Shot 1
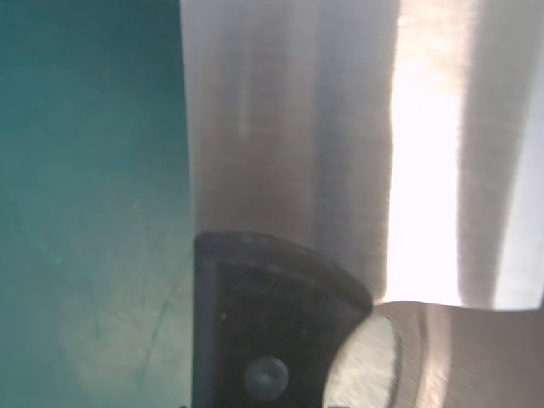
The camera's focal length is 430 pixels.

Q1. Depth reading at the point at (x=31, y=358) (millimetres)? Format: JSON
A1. {"result_mm": 198}

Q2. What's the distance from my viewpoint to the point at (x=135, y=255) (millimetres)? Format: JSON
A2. {"result_mm": 183}

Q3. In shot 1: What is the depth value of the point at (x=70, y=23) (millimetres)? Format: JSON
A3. {"result_mm": 159}

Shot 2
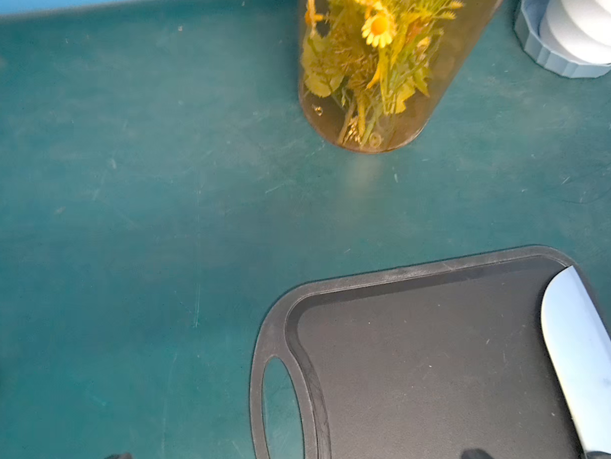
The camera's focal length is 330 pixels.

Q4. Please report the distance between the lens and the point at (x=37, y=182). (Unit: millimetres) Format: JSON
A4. {"result_mm": 313}

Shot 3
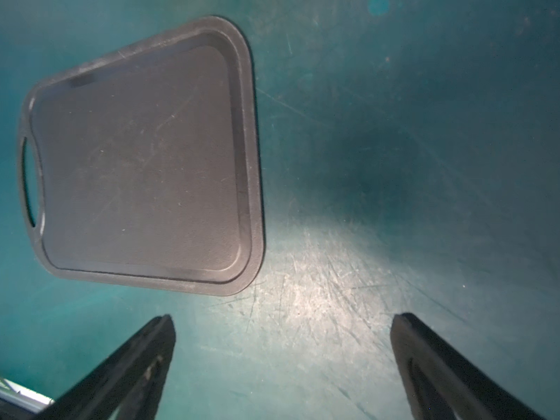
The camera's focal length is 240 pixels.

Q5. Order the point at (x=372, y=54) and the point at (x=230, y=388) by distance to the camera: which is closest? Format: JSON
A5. {"result": "point at (x=372, y=54)"}

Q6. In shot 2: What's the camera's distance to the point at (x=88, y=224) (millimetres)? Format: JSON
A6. {"result_mm": 301}

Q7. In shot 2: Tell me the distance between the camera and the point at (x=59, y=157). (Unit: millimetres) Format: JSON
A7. {"result_mm": 324}

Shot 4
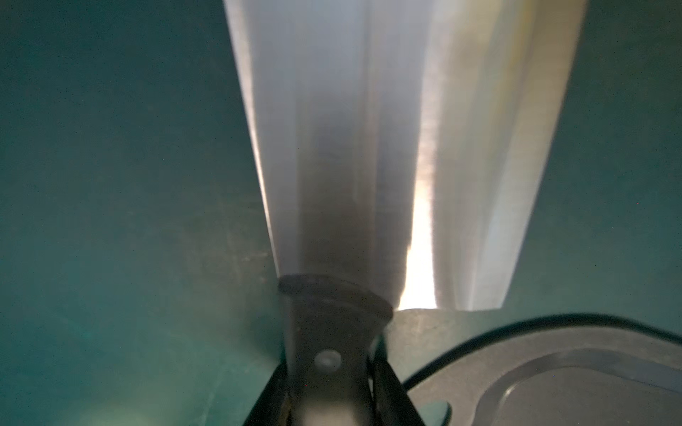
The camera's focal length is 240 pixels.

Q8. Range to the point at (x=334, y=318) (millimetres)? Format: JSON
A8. {"result_mm": 69}

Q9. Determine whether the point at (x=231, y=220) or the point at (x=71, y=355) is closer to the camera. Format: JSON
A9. {"result": "point at (x=231, y=220)"}

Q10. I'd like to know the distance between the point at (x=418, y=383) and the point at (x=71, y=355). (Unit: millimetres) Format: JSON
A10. {"result_mm": 138}

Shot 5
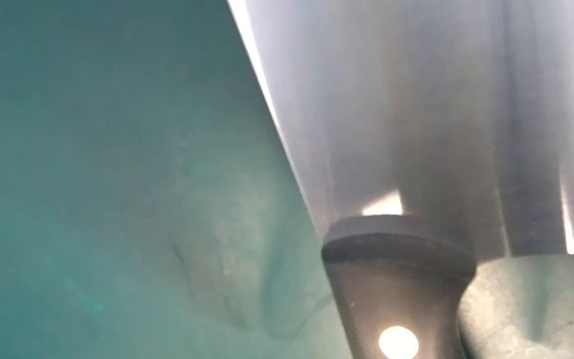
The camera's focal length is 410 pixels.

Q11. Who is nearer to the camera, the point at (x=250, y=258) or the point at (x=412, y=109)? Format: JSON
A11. {"result": "point at (x=412, y=109)"}

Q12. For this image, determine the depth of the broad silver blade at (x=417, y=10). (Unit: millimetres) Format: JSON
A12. {"result_mm": 73}

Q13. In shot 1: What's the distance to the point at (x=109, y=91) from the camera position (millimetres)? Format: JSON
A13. {"result_mm": 165}

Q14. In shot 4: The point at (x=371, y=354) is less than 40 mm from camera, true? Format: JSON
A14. {"result": false}

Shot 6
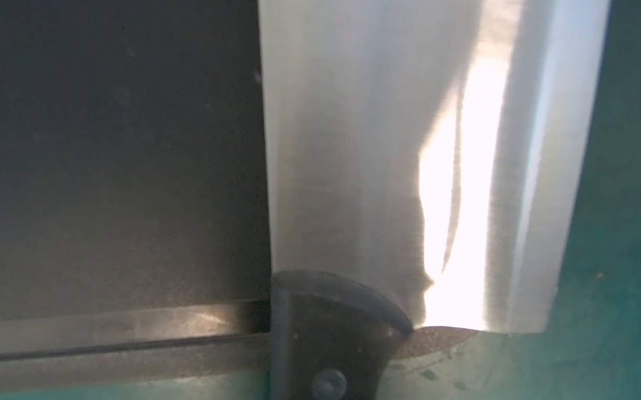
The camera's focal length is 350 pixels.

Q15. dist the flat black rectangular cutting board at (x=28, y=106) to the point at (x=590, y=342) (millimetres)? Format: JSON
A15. {"result_mm": 161}

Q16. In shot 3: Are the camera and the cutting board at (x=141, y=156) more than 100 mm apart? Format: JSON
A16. {"result": true}

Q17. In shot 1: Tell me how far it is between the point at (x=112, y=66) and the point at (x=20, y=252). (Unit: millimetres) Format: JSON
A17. {"result_mm": 85}

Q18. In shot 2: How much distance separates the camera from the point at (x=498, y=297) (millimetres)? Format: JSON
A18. {"result_mm": 298}

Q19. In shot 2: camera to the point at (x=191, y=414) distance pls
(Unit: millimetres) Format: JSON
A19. {"result_mm": 249}

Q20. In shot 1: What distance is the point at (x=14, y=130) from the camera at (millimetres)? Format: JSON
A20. {"result_mm": 170}

